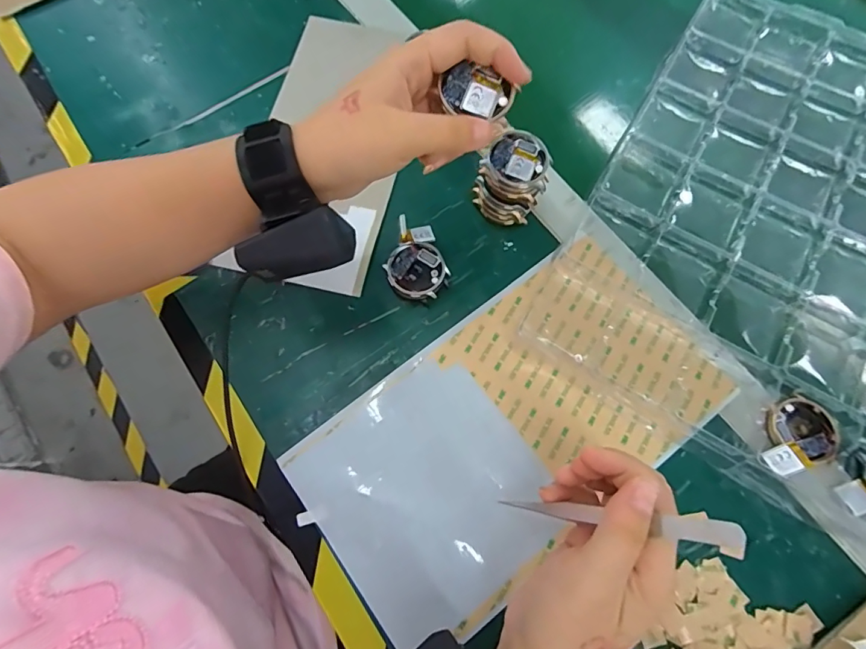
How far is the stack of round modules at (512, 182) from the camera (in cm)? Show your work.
Endpoints: (523, 130), (500, 225)
Real size ~ 7.7 cm
Apparent size = sqrt((523 - 500)**2 + (225 - 130)**2) = 98 px
Focal length ~ 450 px
Distance = focal length * real size / apparent size = 450 * 7.7 / 98 = 35.4 cm
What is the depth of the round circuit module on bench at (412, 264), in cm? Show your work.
Endpoints: (430, 226), (405, 299)
Real size ~ 6.1 cm
Apparent size = sqrt((430 - 405)**2 + (299 - 226)**2) = 77 px
Distance = focal length * real size / apparent size = 450 * 6.1 / 77 = 35.6 cm
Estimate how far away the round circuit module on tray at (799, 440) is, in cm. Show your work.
Endpoints: (796, 395), (796, 473)
Real size ~ 5.4 cm
Apparent size = 473 - 395 = 78 px
Distance = focal length * real size / apparent size = 450 * 5.4 / 78 = 31.2 cm
